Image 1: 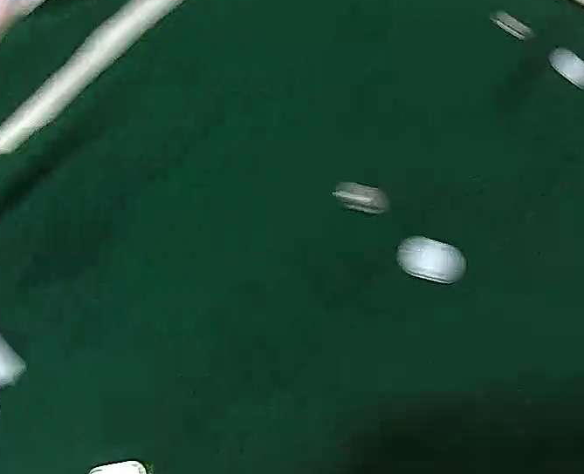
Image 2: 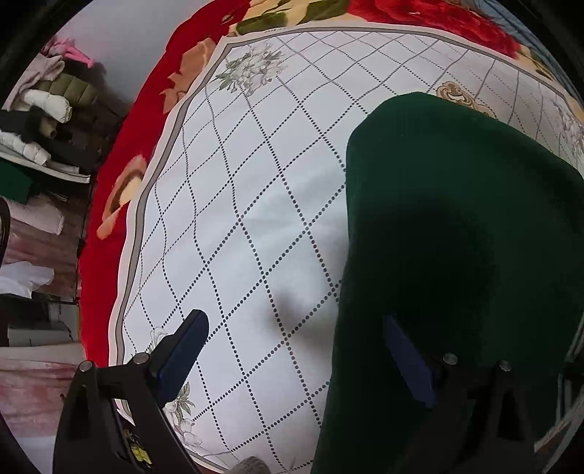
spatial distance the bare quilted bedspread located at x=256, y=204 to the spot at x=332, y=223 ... 7.7 cm
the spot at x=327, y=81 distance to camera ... 22.5 cm
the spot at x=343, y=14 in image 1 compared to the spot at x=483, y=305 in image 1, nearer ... The spot at x=483, y=305 in image 1
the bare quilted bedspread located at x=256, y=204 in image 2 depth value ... 21.2 cm
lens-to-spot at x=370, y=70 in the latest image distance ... 21.2 cm
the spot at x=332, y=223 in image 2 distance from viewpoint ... 18.7 cm
